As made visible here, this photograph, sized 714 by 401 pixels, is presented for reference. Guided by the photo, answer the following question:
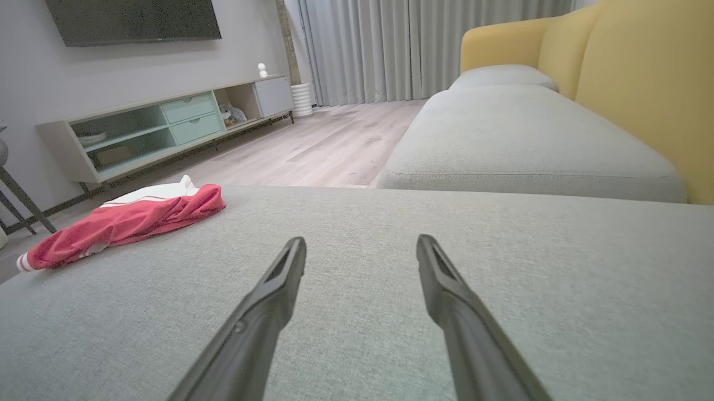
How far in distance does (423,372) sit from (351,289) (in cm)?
8.6

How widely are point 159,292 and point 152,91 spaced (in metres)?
2.435

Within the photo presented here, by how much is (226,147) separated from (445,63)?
8.295 feet

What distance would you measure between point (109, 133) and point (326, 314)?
234.1 cm

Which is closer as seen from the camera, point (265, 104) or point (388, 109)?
point (265, 104)

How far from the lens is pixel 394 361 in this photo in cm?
17.5

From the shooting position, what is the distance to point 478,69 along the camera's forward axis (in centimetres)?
206.3

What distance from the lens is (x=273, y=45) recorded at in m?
3.044

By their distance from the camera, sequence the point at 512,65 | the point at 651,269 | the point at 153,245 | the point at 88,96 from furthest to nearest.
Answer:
the point at 512,65, the point at 88,96, the point at 153,245, the point at 651,269

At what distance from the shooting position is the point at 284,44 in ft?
10.458

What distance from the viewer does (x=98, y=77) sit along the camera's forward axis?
1.698m

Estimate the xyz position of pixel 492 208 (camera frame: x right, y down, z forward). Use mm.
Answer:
(160, -17, 325)

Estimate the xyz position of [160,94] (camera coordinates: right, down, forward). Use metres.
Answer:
(-1.508, -0.984, 2.068)

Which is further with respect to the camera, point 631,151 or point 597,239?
point 631,151

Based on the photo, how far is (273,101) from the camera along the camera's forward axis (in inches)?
105.11

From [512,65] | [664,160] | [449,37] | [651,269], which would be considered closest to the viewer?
[651,269]

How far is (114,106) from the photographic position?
1.804 m

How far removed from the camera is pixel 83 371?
0.206 metres

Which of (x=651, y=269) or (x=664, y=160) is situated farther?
(x=664, y=160)

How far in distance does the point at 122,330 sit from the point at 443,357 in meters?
0.267

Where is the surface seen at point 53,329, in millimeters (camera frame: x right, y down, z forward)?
(-293, 103, 249)

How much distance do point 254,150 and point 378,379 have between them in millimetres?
2311

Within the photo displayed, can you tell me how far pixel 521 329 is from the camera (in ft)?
0.590
